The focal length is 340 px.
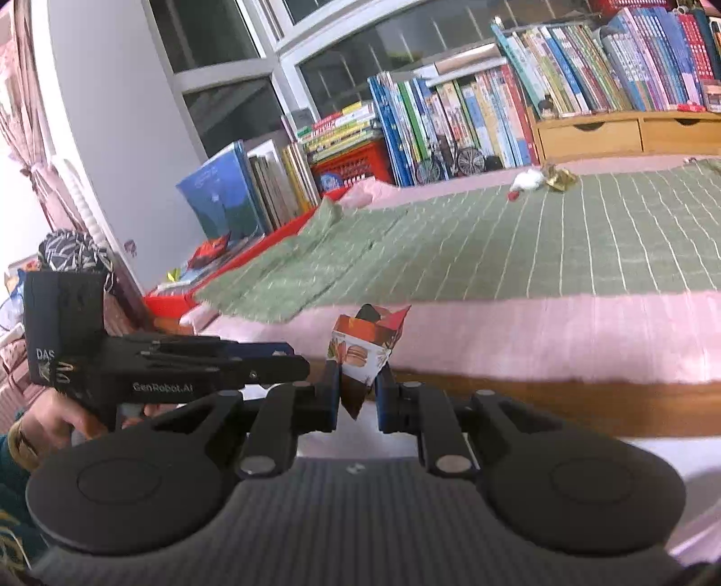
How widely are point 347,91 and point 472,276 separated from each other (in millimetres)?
990

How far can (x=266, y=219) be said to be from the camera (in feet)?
2.345

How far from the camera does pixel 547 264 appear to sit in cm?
28.1

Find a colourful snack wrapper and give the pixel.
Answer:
(367, 349)

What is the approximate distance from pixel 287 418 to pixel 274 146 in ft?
2.654

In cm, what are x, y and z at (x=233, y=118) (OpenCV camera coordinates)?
(-38.3, -51.9, 89.2)

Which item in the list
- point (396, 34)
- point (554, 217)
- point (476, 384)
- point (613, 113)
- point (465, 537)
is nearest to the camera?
point (465, 537)

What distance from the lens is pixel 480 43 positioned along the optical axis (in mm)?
722

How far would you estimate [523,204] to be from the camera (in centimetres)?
42.6

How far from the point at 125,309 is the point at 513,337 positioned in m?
0.804

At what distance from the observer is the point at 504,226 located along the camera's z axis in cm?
38.5

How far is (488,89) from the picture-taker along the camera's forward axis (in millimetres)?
601

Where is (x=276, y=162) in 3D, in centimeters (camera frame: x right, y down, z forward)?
(-19.9, -30.8, 77.2)

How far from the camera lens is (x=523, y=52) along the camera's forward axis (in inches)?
20.78

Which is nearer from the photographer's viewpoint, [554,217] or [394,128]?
[554,217]

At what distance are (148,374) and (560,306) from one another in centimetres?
28.1

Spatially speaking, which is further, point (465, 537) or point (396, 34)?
point (396, 34)

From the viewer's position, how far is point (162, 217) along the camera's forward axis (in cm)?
70.2
